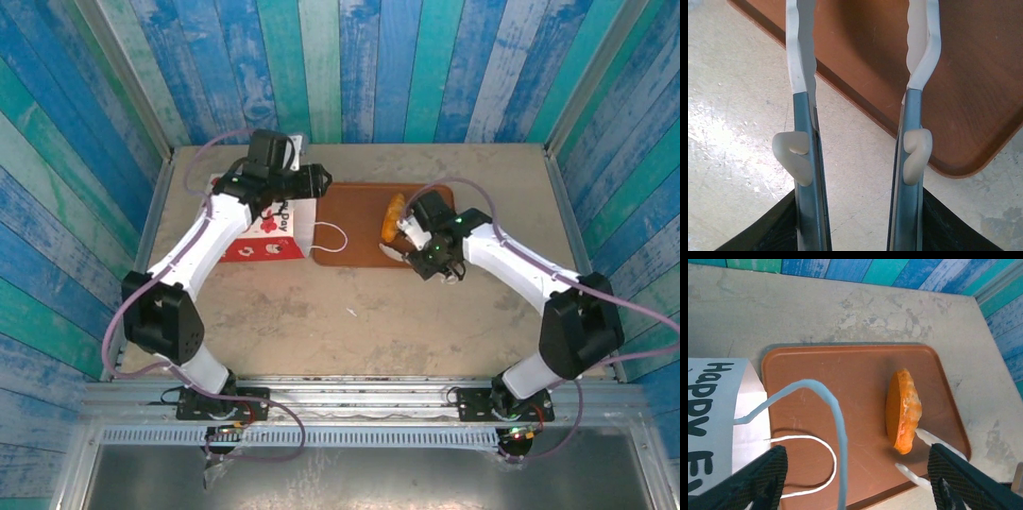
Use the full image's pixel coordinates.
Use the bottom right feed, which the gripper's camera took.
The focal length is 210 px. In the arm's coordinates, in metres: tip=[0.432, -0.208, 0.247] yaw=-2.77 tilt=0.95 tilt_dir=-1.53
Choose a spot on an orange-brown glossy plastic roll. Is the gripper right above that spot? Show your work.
Orange-brown glossy plastic roll: at (903, 410)
Where the gripper would land: (791, 466)
Offset right in the picture ≈ 0.151 m
Offset up in the picture ≈ 0.081 m
Picture right, in the arm's axes = (cos(yaw), sin(yaw)) = (cos(-2.77), sin(-2.77)) = (-0.932, -0.363)
Picture up, in the arm's axes = (-sin(yaw), cos(yaw)) = (0.363, -0.932)
Move = offset right × picture right + offset up × picture up = 0.151 × (-0.932, -0.363) + 0.081 × (0.363, -0.932) = (-0.111, -0.130) m
Goal = tip + move = (0.432, -0.208) + (-0.111, -0.130) = (0.321, -0.338) m
Distance to move = √((-0.111)² + (-0.130)²) = 0.171 m
Lined up (within 0.02 m)? 0.171 ≥ 0.02, so no
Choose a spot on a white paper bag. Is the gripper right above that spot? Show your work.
White paper bag: at (711, 400)
Where the gripper would land: (791, 466)
Offset right in the picture ≈ -0.076 m
Offset up in the picture ≈ 0.034 m
Picture right, in the arm's axes = (cos(yaw), sin(yaw)) = (cos(-2.77), sin(-2.77)) = (-0.932, -0.363)
Picture up, in the arm's axes = (-sin(yaw), cos(yaw)) = (0.363, -0.932)
Move = offset right × picture right + offset up × picture up = -0.076 × (-0.932, -0.363) + 0.034 × (0.363, -0.932) = (0.083, -0.004) m
Goal = tip + move = (0.432, -0.208) + (0.083, -0.004) = (0.515, -0.212) m
Distance to move = √(0.083² + (-0.004)²) = 0.083 m
Lined up (within 0.02 m)? 0.083 ≥ 0.02, so no
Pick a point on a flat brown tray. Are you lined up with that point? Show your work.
Flat brown tray: at (840, 371)
Where the gripper would land: (791, 466)
Offset right in the picture ≈ 0.065 m
Offset up in the picture ≈ 0.161 m
Picture right, in the arm's axes = (cos(yaw), sin(yaw)) = (cos(-2.77), sin(-2.77)) = (-0.932, -0.363)
Picture up, in the arm's axes = (-sin(yaw), cos(yaw)) = (0.363, -0.932)
Move = offset right × picture right + offset up × picture up = 0.065 × (-0.932, -0.363) + 0.161 × (0.363, -0.932) = (-0.002, -0.174) m
Goal = tip + move = (0.432, -0.208) + (-0.002, -0.174) = (0.430, -0.382) m
Distance to move = √((-0.002)² + (-0.174)²) = 0.174 m
Lined up (within 0.02 m)? 0.174 ≥ 0.02, so no
